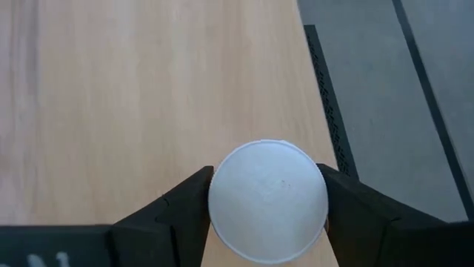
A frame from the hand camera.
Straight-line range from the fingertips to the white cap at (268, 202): 2.2 cm.
